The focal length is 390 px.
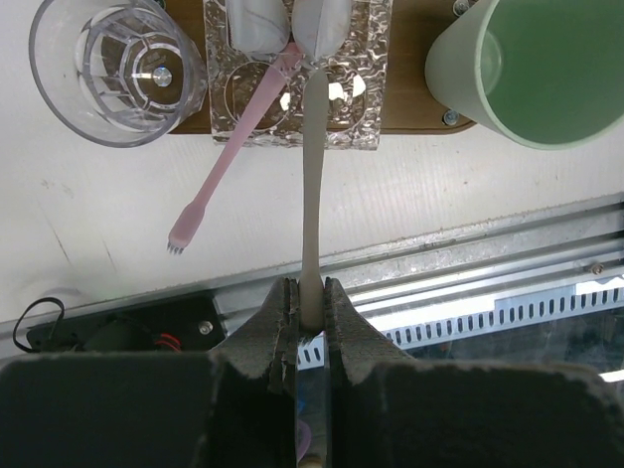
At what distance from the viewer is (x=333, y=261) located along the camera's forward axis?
378 millimetres

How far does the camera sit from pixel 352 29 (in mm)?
211

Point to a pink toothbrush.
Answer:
[229, 156]

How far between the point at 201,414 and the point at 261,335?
0.166 feet

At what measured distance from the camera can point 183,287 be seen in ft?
1.26

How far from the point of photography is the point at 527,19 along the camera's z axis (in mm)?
240

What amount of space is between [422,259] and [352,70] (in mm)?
217

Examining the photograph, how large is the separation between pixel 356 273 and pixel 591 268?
0.778 feet

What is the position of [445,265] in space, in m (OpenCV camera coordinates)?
(0.132, 0.031, 0.382)

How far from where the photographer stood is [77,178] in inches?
13.50

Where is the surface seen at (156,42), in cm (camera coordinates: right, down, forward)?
(-11.1, -13.7, 27.9)

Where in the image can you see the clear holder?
[363,116]

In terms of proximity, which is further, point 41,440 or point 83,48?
point 83,48

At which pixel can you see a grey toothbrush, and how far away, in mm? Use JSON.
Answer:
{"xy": [313, 196], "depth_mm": 165}

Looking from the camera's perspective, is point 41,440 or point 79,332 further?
point 79,332

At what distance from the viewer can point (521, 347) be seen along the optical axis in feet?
1.37

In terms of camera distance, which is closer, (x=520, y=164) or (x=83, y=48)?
(x=83, y=48)

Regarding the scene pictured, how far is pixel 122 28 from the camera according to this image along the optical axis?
25.3 cm

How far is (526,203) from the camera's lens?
1.174 feet

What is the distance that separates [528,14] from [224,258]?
11.77 inches
